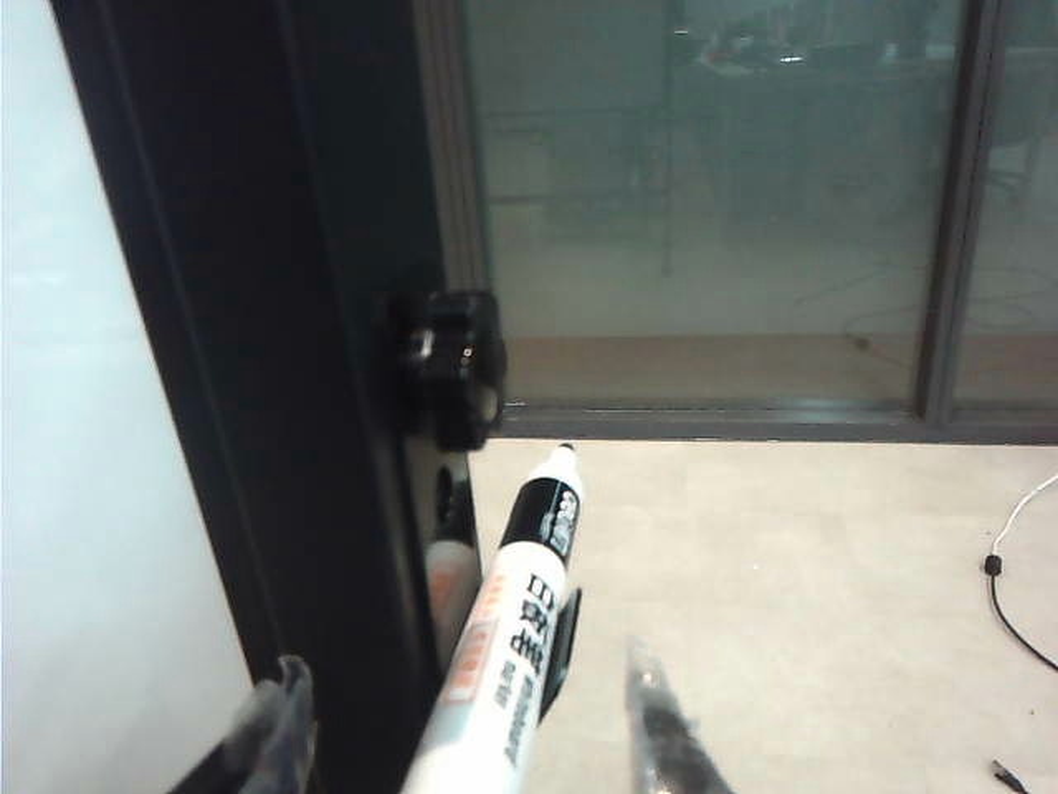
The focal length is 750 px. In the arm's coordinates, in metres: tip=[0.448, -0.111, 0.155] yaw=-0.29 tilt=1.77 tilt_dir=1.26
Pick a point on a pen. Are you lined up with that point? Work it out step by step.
Pen: pixel (505, 664)
Where the gripper would land, going straight down: (473, 747)
Gap right in the image: about 0.003 m
Gap up in the image: about 0.014 m
Image right, in the arm's axes = (cos(yaw), sin(yaw)) = (cos(-0.29), sin(-0.29)) = (0.958, -0.286)
Image up, in the arm's axes = (-sin(yaw), cos(yaw)) = (0.286, 0.958)
Move = gap right * image right + gap up * image up = 0.003 * (0.958, -0.286) + 0.014 * (0.286, 0.958) = (0.007, 0.013) m
New position = tip + move = (0.448, -0.111) + (0.007, 0.013) = (0.455, -0.098) m
Distance to move = sqrt(0.007^2 + 0.013^2) = 0.015 m
Lined up (within 0.02 m)? 0.015 < 0.02, so yes
